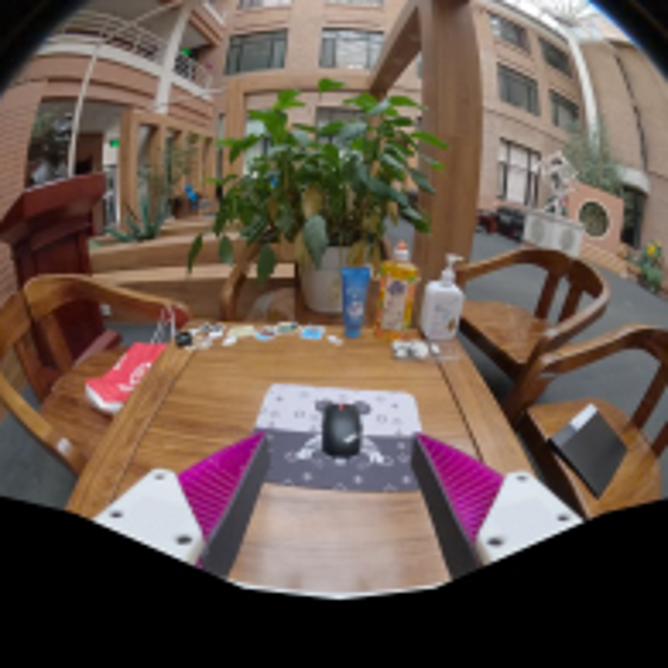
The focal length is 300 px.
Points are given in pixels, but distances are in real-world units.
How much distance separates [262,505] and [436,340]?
1.705 ft

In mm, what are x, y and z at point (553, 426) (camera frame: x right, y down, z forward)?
(586, 253, 613)

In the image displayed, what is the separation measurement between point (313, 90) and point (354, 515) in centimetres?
507.9

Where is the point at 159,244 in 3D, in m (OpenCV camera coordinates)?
(-1.381, -0.693, 1.996)

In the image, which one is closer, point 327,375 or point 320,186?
point 327,375

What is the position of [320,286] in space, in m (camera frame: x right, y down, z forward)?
(-0.049, -0.172, 1.067)

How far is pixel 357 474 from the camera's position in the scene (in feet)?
1.201

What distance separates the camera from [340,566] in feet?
0.822

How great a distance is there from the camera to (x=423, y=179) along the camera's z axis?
0.859 metres

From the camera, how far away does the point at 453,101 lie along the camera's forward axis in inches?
47.25

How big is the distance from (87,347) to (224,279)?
3.292 feet

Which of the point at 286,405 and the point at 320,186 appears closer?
the point at 286,405

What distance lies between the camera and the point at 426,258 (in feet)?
5.542

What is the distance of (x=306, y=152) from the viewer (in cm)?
88.1

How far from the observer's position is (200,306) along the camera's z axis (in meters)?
1.726

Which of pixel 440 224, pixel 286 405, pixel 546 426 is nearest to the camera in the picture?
pixel 286 405

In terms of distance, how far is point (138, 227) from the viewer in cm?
251.0

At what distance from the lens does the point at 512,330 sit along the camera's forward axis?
110.2 centimetres

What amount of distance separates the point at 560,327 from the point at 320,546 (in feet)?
3.191

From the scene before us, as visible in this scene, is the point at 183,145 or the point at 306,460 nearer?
the point at 306,460

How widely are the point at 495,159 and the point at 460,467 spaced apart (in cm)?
831.6

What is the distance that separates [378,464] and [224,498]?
1.068ft

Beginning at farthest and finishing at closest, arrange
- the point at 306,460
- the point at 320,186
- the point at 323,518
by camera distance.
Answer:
the point at 320,186 > the point at 306,460 > the point at 323,518
